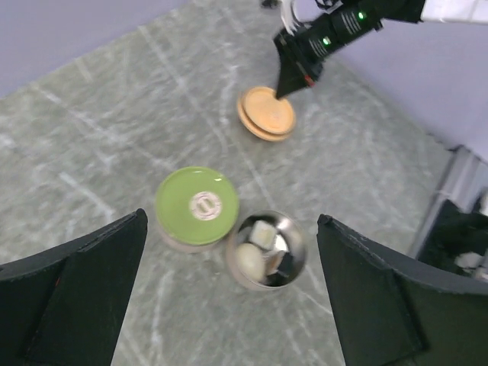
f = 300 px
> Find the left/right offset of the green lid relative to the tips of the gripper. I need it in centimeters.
Left: 6.1 centimeters
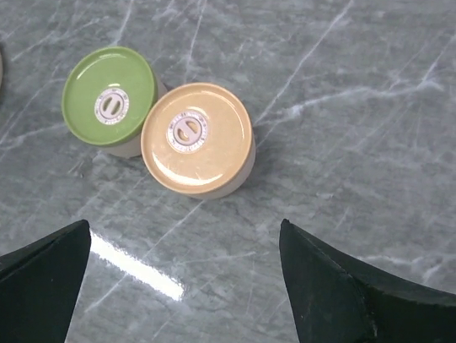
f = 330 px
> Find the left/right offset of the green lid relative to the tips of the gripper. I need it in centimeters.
Left: 9.1 centimeters
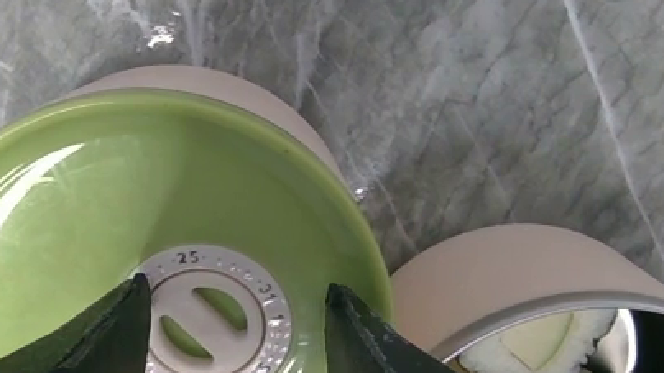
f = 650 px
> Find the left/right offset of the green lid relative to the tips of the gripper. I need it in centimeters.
Left: 2.9 centimeters
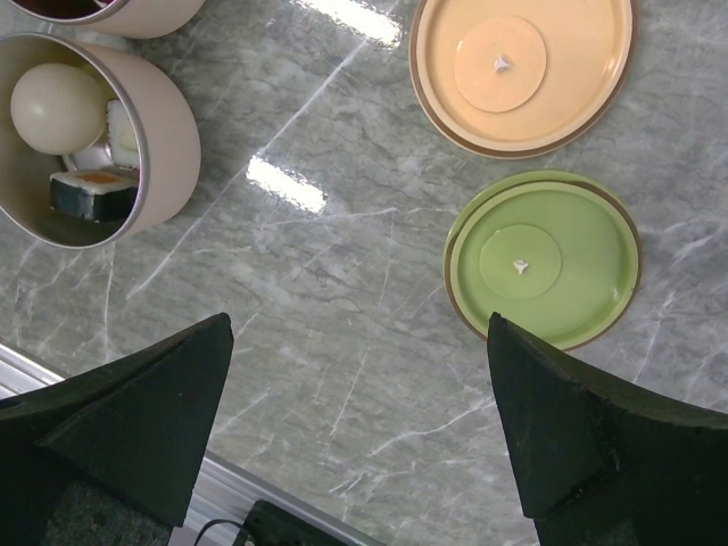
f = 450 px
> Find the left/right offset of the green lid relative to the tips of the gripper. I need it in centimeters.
Right: 10.4 centimeters
